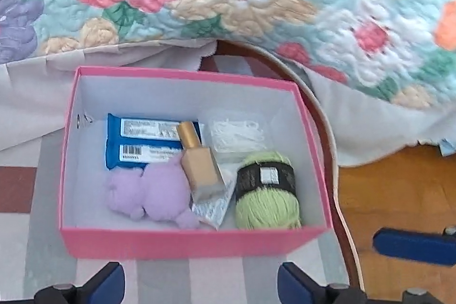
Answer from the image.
Q: Held up as a printed transparency and seen from its printed side, which side of the lilac plush toy would the green yarn ball be on, left or right?
A: right
Q: The arm sets a ruler down so it separates the green yarn ball from the lilac plush toy. Which side of the ruler is the lilac plush toy on in the image, right or left?
A: left
Q: Which direction, right or left, would a camera pan that heads away from the blue packet seen at [142, 142]?
A: right
